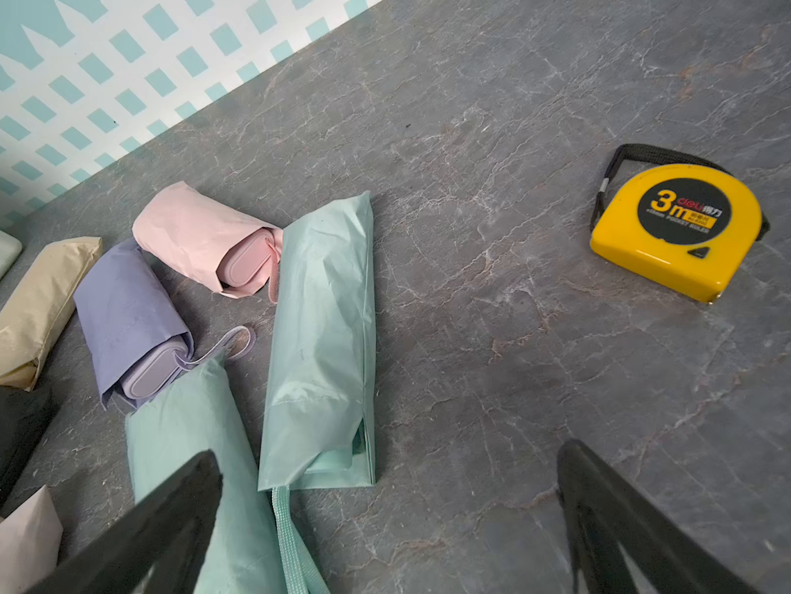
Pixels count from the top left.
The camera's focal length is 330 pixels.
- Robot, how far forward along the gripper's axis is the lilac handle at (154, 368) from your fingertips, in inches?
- 5.8 in
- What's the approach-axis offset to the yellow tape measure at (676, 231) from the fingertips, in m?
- 0.092 m
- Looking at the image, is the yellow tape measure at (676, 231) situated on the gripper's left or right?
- right
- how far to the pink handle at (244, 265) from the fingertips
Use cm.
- 22.2 cm
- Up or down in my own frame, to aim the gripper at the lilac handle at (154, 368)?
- down
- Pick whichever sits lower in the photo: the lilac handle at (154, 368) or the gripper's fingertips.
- the gripper's fingertips
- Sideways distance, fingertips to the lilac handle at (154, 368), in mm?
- left 184 mm
